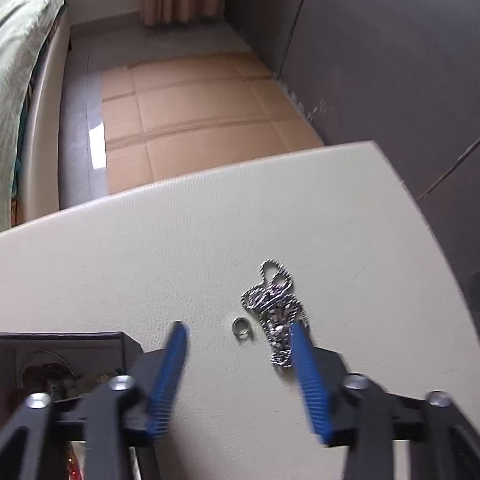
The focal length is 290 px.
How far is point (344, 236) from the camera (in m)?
0.24
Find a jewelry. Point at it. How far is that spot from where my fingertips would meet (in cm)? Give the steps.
Where the fingertips would meet: at (236, 331), depth ~ 13.1 cm
Jewelry: at (270, 300), depth ~ 20.5 cm
Forward = object depth - fingertip depth = 20.5 - 13.1 = 7.4 cm
Right of the fingertips ~ 2.4 cm
Down from the fingertips ~ -0.2 cm
Distance = sqrt(forward**2 + right**2 + down**2) = sqrt(7.4**2 + 2.4**2 + (-0.2)**2) = 7.8 cm
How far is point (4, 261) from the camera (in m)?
0.18
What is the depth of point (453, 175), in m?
0.49
